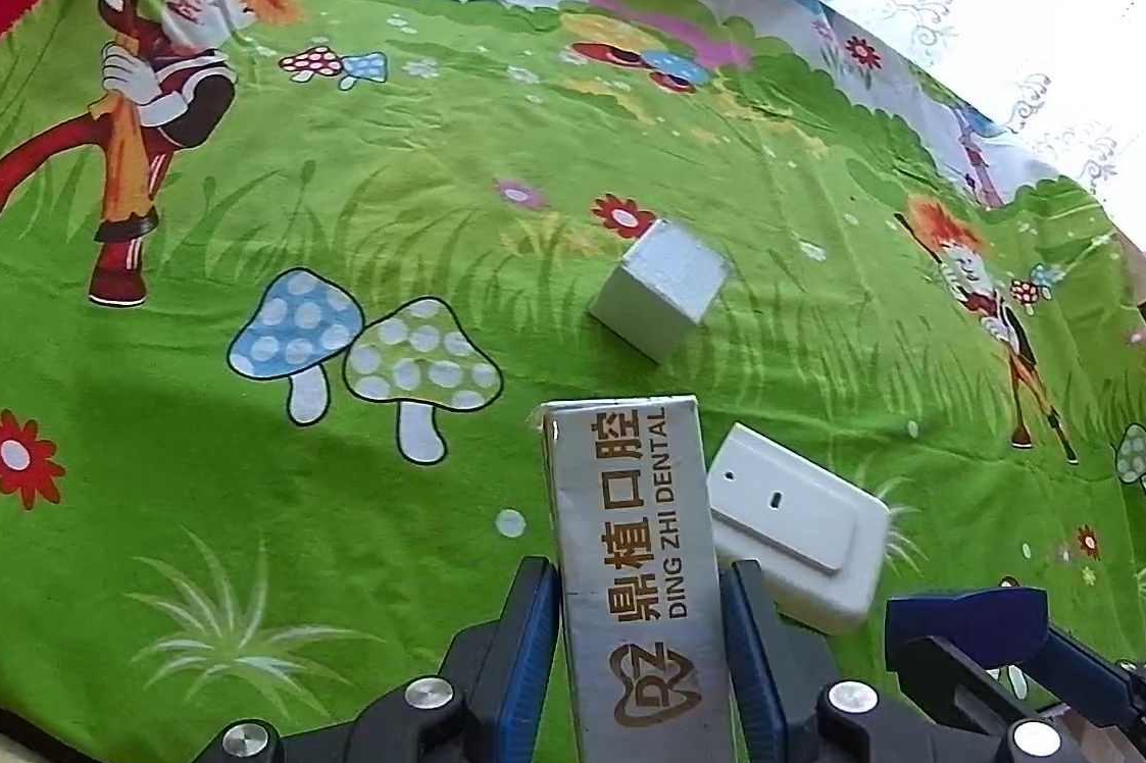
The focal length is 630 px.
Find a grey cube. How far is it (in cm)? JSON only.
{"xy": [660, 290], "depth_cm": 24.3}
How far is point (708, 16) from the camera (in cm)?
47.9
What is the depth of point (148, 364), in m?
0.171
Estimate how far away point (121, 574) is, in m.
0.141
